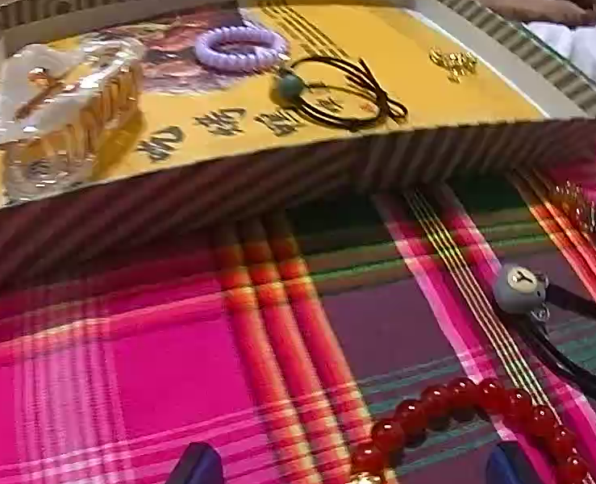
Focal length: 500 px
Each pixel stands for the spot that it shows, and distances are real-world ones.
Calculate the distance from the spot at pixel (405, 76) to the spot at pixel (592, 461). 23.1 centimeters
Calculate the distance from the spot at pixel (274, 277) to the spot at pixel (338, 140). 5.2 centimeters
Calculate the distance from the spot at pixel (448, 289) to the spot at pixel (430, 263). 1.3 centimeters
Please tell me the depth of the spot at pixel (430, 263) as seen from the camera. 18.1 centimeters
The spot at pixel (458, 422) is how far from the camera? 13.7 centimeters
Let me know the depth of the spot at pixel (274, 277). 16.9 centimeters
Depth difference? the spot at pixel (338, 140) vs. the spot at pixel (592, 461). 4.2 centimeters
